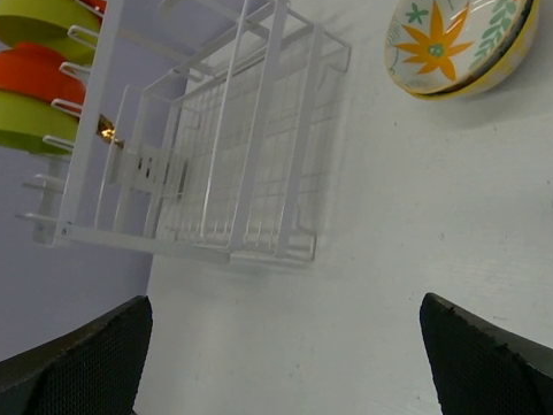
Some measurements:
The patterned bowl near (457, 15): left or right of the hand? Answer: right
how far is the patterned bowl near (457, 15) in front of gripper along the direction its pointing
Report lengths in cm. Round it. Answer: 30 centimetres
